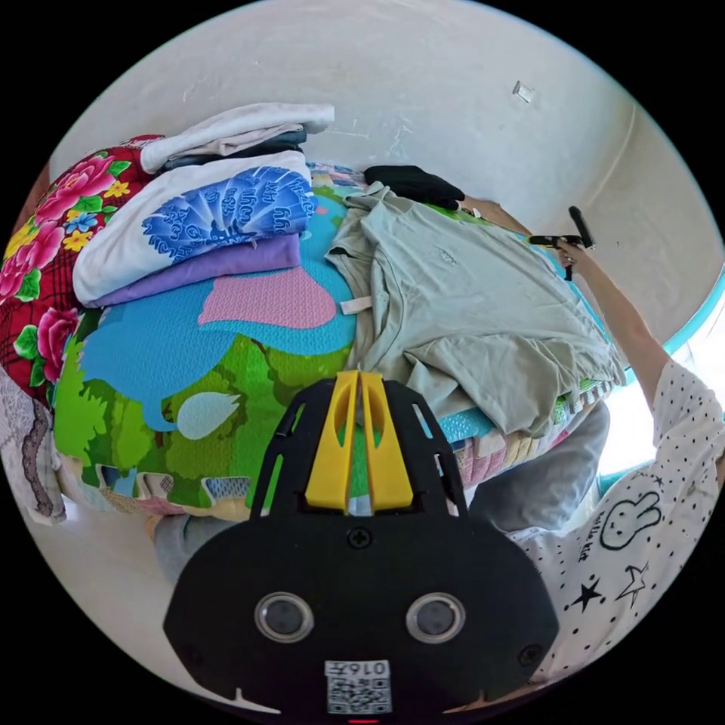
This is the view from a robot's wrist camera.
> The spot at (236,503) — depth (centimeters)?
18.4 cm
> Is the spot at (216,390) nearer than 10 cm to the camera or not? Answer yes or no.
no
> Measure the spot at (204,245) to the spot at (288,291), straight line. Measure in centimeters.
14.1 cm
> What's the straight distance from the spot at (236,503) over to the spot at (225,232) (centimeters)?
32.5 cm
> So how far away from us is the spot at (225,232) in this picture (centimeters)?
20.4 cm
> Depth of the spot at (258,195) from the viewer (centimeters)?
19.4 cm
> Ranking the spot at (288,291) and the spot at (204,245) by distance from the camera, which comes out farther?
the spot at (288,291)
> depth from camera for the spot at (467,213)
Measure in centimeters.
68.6 cm
